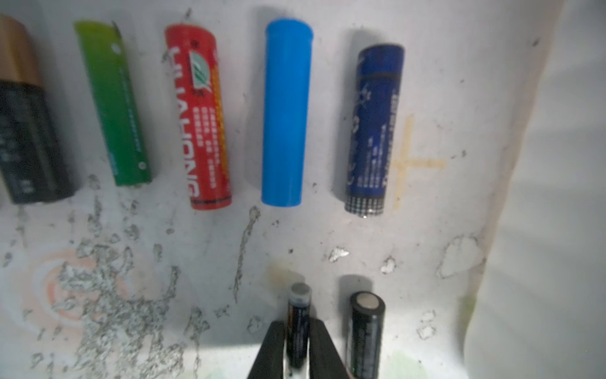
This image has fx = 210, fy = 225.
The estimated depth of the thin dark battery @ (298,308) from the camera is 3.3 in.
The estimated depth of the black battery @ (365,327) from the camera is 3.2 in.
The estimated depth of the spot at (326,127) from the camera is 2.9 in.
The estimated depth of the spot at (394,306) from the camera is 3.7 in.
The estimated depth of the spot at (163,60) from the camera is 2.6 in.
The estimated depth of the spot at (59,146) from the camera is 2.7 in.
